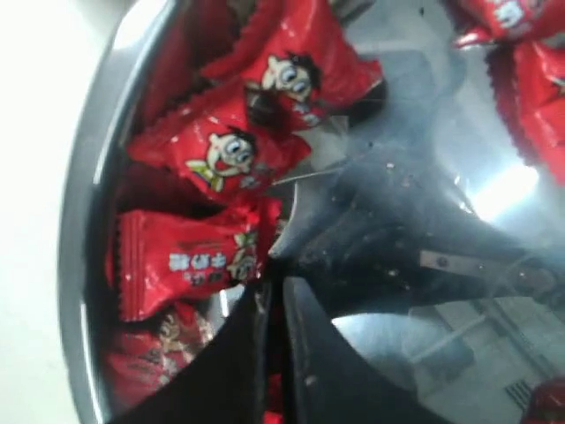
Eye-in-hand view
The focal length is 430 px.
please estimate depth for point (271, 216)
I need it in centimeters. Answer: 12.2 centimeters
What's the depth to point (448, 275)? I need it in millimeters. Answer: 132 millimeters
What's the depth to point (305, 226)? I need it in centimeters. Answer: 13.0 centimeters
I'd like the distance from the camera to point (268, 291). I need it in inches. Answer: 4.1 inches
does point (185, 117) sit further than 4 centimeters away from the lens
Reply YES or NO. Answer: YES
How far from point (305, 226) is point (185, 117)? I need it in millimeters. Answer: 52 millimeters
